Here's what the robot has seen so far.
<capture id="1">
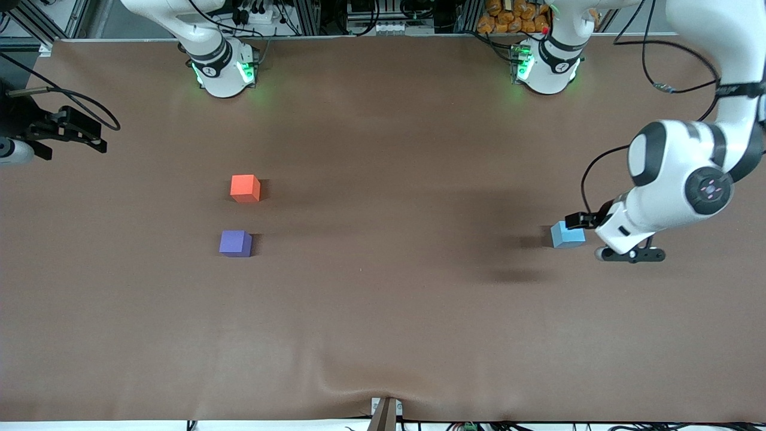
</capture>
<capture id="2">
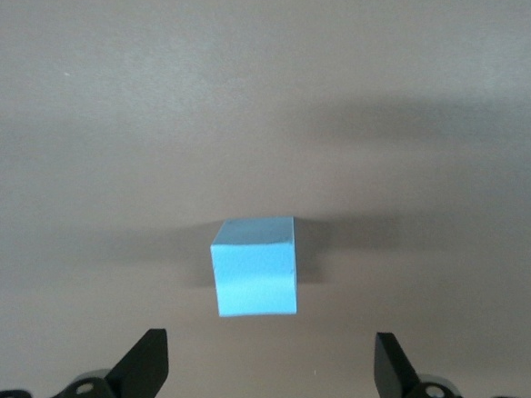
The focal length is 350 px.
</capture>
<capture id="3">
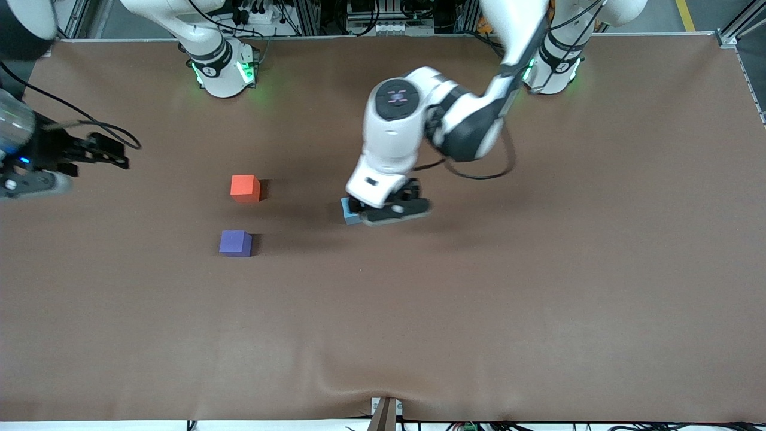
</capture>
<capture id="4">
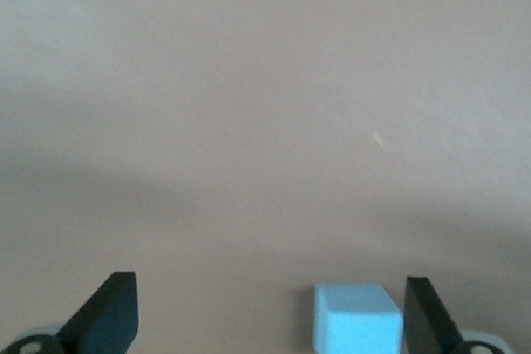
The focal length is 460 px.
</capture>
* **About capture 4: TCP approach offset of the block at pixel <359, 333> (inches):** 6.9
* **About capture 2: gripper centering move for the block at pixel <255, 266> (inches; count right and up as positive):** (-0.7, +0.8)
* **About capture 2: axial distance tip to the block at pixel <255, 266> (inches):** 3.6
